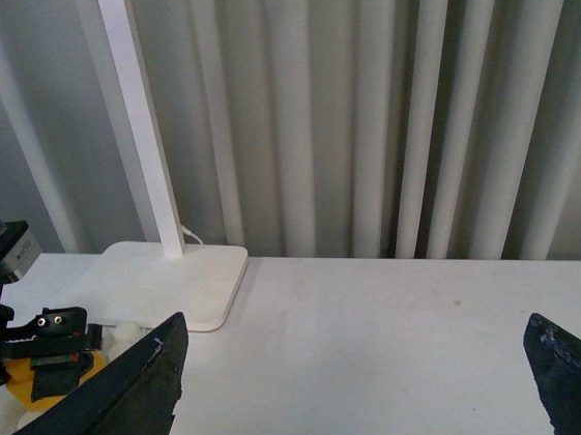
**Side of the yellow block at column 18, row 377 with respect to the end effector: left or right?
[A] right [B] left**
B

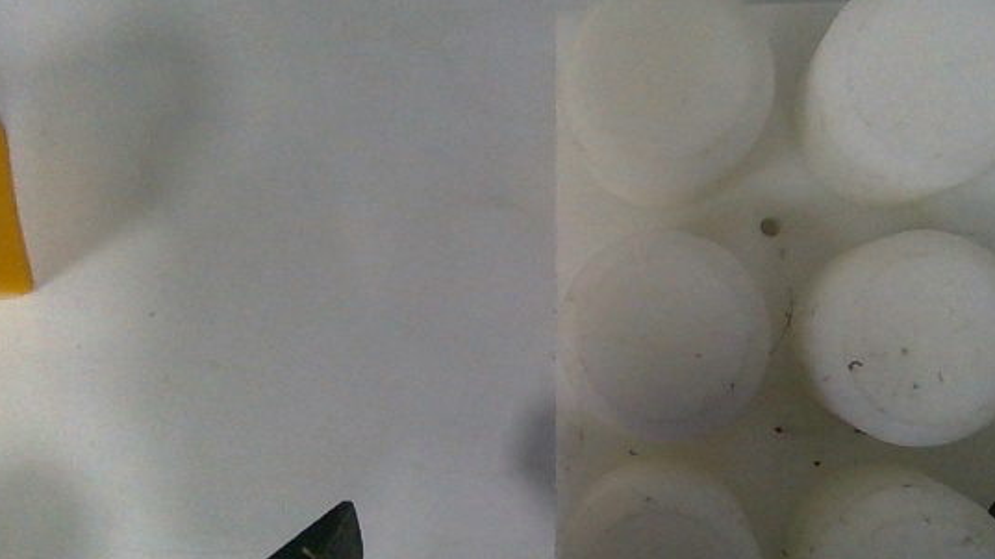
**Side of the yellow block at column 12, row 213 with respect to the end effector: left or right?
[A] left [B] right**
A

